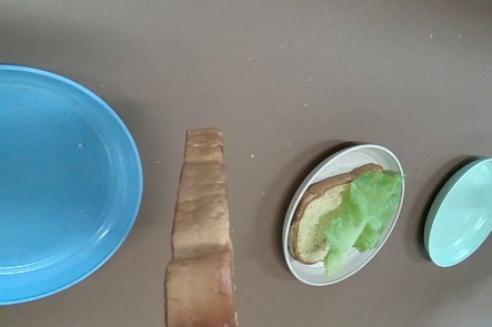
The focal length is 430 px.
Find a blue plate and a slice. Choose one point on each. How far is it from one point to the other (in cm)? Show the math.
Blue plate: at (11, 176), depth ~ 33.6 cm
Slice: at (319, 207), depth ~ 50.6 cm
Gap in the image plane ~ 27.6 cm
Depth gap = 50.6 - 33.6 = 17.0 cm
Straight-line distance = sqrt(gap in the image plane**2 + depth gap**2) = sqrt(27.6**2 + 17.0**2) = 32.4 cm
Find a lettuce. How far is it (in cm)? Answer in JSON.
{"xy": [371, 196], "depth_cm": 52.9}
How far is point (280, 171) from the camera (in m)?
0.49
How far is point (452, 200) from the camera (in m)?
0.69
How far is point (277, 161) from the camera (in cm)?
47.7
